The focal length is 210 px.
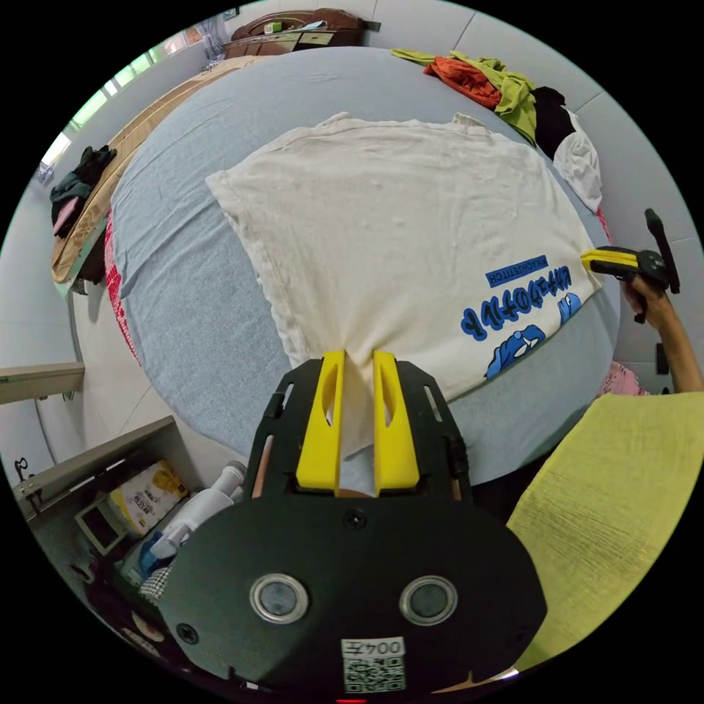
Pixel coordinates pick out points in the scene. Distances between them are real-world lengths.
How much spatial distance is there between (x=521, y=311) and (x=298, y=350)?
0.281m

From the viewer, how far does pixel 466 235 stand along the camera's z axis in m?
0.213

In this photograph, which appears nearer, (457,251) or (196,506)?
(457,251)

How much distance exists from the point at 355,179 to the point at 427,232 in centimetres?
10.9

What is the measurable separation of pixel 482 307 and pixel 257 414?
284mm

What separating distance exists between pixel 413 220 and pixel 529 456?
0.380 metres

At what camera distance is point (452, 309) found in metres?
0.211

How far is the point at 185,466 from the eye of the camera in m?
1.011

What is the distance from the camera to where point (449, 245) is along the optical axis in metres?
0.210

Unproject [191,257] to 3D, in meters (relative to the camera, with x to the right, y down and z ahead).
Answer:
(-0.204, -0.124, 0.188)

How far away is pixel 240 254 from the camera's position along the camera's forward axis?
0.195 metres

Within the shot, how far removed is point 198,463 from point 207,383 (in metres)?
1.371

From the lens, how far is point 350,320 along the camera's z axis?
0.197 m

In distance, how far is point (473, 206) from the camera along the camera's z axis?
21.4cm

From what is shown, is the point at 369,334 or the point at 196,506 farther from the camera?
the point at 196,506

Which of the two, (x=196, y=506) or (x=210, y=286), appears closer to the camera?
(x=210, y=286)

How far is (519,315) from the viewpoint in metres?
0.217

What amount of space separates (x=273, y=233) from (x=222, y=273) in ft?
0.250

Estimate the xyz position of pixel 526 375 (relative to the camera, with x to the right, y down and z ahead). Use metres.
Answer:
(0.239, 0.026, 0.231)

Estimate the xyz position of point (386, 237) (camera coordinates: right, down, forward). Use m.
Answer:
(0.033, -0.130, 0.201)

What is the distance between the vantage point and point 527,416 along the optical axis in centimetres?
23.3
